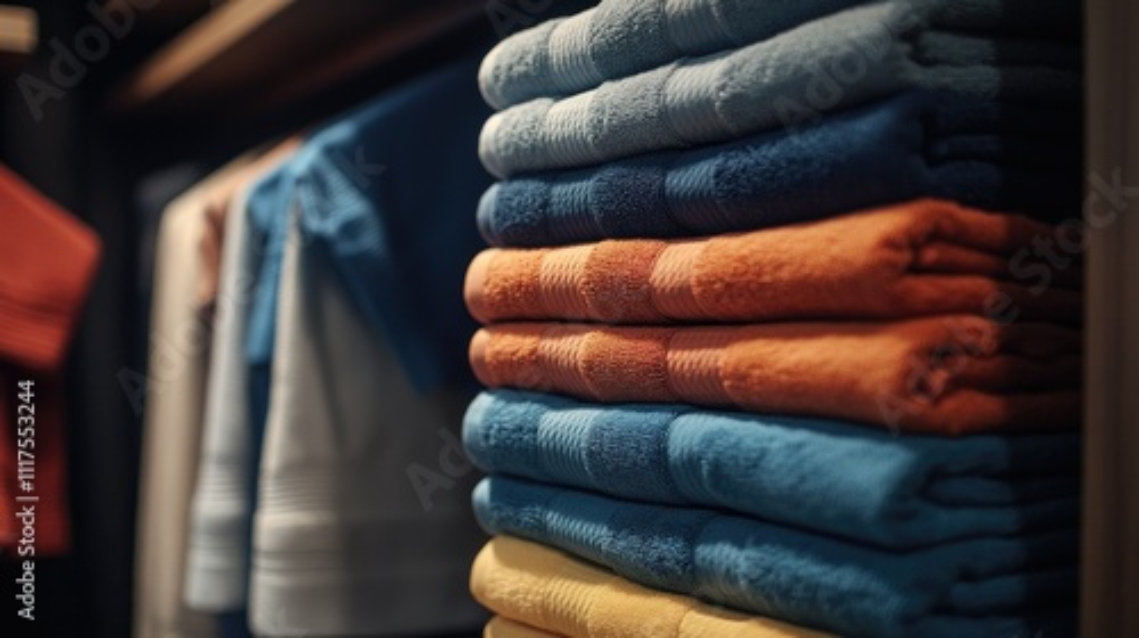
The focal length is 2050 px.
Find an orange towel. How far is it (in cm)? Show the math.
Position in the image: (789, 274)
Edges: (465, 292), (1076, 265)
Apparent span = sqrt((1076 - 465)**2 + (292 - 265)**2) = 612 px
True span ~ 34.9 cm
Distance = focal length * true span / apparent span = 2050 * 34.9 / 612 = 116.9 cm
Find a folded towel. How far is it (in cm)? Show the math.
Position in the image: (782, 468)
Edges: (463, 431), (1074, 500)
Apparent span = sqrt((1074 - 463)**2 + (500 - 431)**2) = 615 px
True span ~ 35.3 cm
Distance = focal length * true span / apparent span = 2050 * 35.3 / 615 = 117.7 cm
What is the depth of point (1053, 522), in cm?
118.8
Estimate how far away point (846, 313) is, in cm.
114.6
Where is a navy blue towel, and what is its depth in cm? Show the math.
Position in the image: (807, 174)
Edges: (479, 215), (1076, 142)
Apparent span = sqrt((1076 - 479)**2 + (215 - 142)**2) = 601 px
True span ~ 34.8 cm
Distance = focal length * true span / apparent span = 2050 * 34.8 / 601 = 118.7 cm
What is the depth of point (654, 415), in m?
1.30
